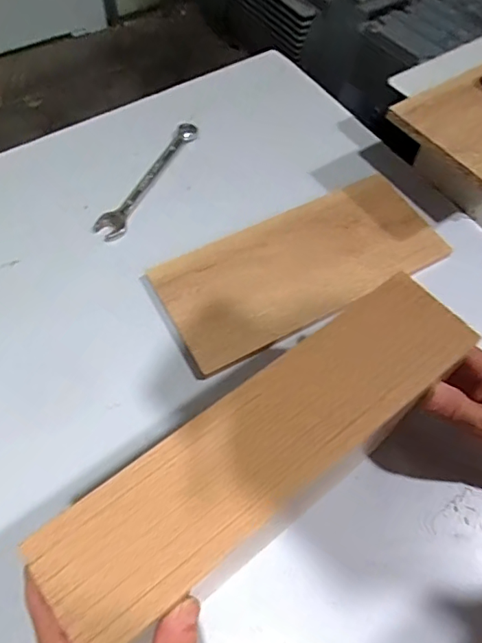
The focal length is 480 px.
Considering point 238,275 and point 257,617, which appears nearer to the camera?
point 257,617

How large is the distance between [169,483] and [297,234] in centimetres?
32.3

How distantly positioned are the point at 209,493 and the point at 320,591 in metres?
0.167

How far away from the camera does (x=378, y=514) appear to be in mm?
390

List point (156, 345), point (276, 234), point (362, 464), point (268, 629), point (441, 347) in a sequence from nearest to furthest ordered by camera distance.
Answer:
point (441, 347)
point (268, 629)
point (362, 464)
point (156, 345)
point (276, 234)

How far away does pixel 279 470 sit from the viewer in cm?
27.8

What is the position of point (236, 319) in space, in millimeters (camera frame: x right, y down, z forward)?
(-4, -2, 459)

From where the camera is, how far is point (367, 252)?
1.673 ft

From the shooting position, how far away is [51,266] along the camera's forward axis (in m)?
0.502

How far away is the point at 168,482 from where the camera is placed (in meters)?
0.269

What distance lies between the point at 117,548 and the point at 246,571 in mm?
154

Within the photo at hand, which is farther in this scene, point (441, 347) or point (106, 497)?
point (441, 347)

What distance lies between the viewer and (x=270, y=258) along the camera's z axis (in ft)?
1.614

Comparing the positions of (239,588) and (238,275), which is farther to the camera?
(238,275)

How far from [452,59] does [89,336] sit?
570mm

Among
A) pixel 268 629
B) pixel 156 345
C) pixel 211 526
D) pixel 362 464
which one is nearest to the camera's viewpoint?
pixel 211 526

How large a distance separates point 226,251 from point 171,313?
0.089 m

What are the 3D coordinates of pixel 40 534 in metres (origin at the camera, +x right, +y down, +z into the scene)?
(-0.108, 0.114, 0.257)

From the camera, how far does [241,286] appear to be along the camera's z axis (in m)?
0.473

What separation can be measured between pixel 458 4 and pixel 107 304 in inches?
25.96

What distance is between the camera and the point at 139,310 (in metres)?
0.478

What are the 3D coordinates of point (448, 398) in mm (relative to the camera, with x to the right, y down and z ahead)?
(150, 56, 345)

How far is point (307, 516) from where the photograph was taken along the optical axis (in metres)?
0.385
